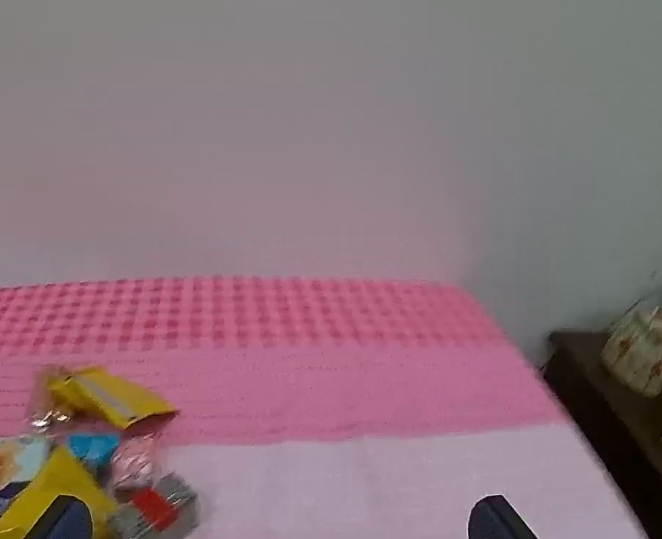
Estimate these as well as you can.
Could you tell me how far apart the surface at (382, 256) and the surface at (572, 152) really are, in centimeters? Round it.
Approx. 35 cm

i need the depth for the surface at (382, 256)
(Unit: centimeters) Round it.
Approx. 63 cm

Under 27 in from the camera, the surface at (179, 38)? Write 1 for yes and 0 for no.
1

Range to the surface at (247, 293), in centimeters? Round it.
Approx. 55 cm

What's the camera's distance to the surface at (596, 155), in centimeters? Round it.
Approx. 62 cm

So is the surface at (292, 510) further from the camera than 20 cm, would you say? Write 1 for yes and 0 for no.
1

